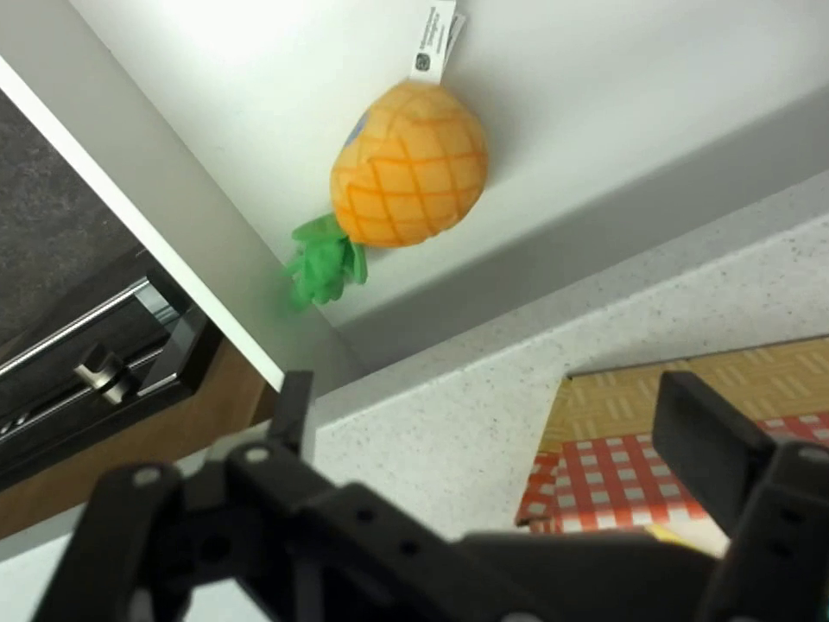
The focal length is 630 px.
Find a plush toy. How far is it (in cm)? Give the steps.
Position in the image: (408, 175)
Endpoints: (333, 168), (426, 238)
Apparent size = √((426 - 333)² + (238 - 168)²) = 116 px
Physical size ≈ 6.1 cm
Distance = focal length × physical size / apparent size = 630 × 6.1 / 116 = 33.1 cm
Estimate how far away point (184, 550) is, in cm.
11.2
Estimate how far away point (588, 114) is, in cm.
38.4
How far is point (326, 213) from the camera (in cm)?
43.5
